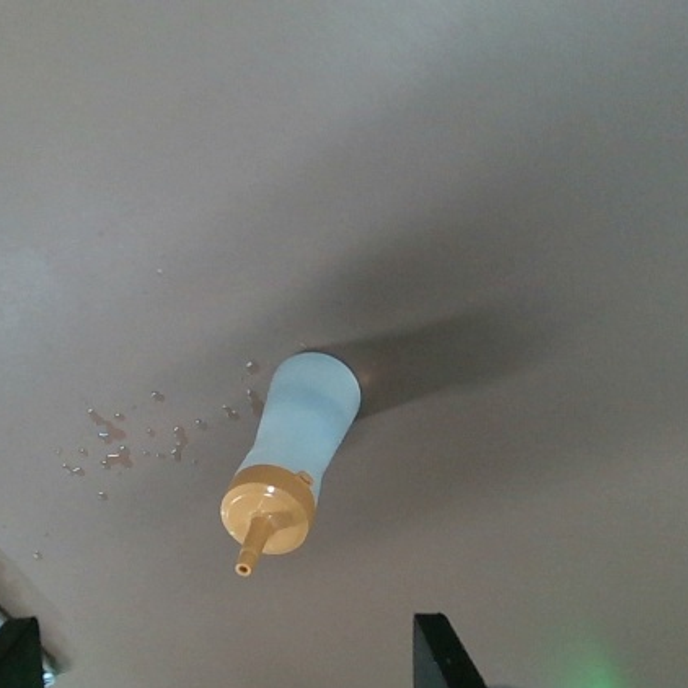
Measure how far the bottle at pixel (269,504) is from the gripper's fingertips.
=> 194 mm from the fingertips.
